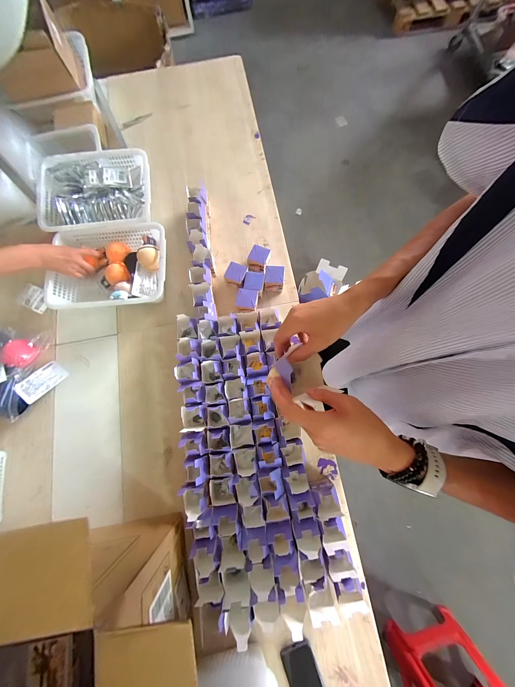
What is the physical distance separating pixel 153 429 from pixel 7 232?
90.4cm

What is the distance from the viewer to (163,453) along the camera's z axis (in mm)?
671

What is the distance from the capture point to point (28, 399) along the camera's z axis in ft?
2.265

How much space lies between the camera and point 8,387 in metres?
0.679

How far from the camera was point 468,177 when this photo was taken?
0.923 ft

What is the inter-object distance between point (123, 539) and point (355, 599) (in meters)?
0.548

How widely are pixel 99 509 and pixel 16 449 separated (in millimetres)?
328

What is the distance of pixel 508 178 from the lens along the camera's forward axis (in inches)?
8.23

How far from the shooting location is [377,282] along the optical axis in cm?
31.7

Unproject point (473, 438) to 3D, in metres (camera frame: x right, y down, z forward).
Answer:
(0.271, 0.119, 0.293)

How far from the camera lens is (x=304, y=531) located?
0.544m

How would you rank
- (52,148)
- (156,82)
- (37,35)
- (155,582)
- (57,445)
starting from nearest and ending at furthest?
(155,582) < (57,445) < (37,35) < (52,148) < (156,82)

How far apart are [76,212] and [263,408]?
877 millimetres

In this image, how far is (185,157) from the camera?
0.905 m

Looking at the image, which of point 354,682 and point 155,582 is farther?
point 354,682

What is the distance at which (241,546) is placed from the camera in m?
0.547

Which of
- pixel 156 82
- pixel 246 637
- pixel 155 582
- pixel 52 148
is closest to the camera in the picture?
pixel 155 582

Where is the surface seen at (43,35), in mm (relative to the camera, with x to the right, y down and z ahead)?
(-683, -982, 746)

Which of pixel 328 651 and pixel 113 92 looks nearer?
pixel 328 651

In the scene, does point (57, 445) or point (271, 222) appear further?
point (271, 222)

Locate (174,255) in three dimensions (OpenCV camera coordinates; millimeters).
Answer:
(-282, -298, 797)

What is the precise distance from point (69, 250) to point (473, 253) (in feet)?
3.040

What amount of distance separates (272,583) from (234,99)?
5.488 ft
